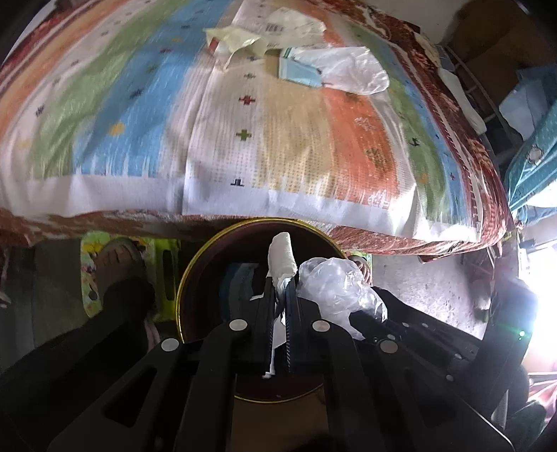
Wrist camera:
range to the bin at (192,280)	9.0 inches
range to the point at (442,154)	15.4 inches
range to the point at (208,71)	9.1 inches
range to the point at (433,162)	14.3 inches
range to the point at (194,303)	9.3 inches
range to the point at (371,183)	10.7 inches
